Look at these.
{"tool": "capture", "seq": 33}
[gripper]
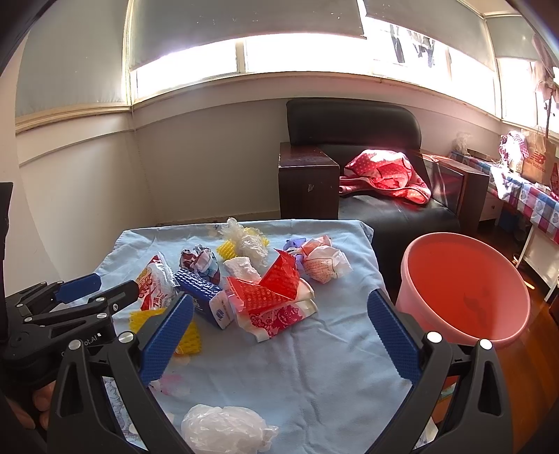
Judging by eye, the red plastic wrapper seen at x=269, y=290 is 18.4 centimeters from the camera.
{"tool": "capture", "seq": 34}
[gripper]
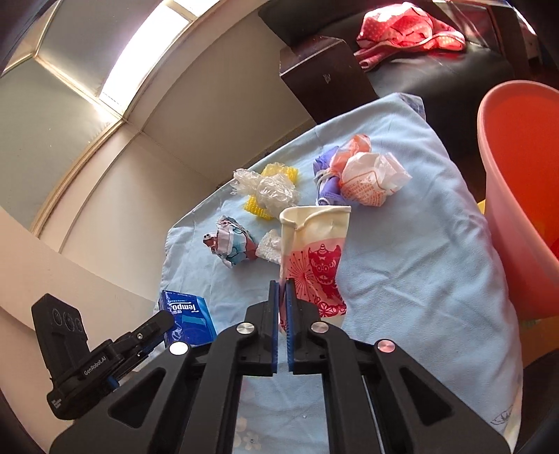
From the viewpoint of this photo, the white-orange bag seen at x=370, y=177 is 15.8 centimeters away.
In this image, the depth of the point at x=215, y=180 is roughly 150.7 centimeters.
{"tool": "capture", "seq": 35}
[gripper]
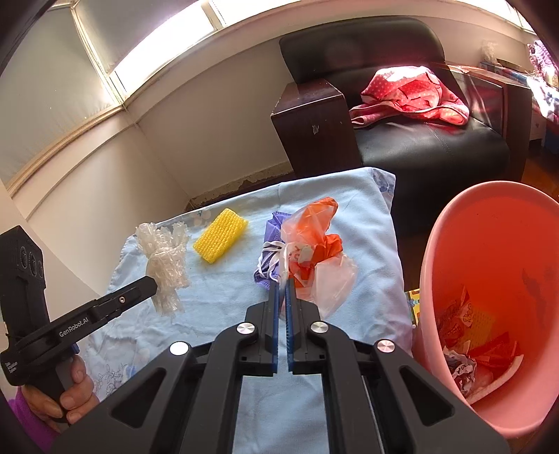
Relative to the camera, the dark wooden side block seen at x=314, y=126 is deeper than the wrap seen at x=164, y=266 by 27.4 centimeters.
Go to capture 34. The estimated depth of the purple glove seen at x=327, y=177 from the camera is 20.0 centimeters.
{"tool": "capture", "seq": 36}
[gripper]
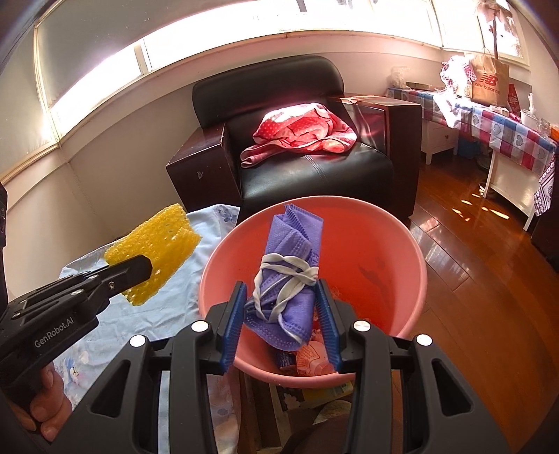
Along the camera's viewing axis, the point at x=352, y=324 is 7.7 centimeters out.
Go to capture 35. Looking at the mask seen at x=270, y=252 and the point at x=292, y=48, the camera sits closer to the mask seen at x=270, y=252.
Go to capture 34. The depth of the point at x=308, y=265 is 13.1 centimeters.
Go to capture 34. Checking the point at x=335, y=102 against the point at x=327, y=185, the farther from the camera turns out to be the point at x=335, y=102.
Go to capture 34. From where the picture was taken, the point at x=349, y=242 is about 18.6 centimeters away.
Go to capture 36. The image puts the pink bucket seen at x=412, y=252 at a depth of 17.6 centimeters.
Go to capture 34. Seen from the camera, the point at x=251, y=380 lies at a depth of 17.3 centimeters.
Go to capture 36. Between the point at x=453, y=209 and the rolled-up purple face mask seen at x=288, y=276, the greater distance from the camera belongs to the point at x=453, y=209.
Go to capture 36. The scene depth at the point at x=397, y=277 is 21.6 centimeters.
